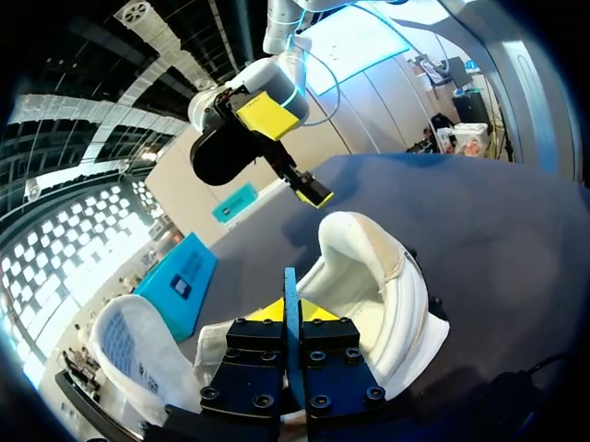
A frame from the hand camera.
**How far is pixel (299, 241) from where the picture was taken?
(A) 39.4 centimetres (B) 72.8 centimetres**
(A) 39.4 centimetres

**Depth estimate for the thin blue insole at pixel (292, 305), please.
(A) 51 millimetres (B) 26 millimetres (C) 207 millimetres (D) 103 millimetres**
(D) 103 millimetres

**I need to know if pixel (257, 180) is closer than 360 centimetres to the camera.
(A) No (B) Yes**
(B) Yes

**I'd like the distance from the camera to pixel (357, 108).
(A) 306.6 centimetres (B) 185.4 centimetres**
(B) 185.4 centimetres

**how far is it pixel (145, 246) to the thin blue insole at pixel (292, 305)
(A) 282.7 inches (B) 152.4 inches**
(A) 282.7 inches

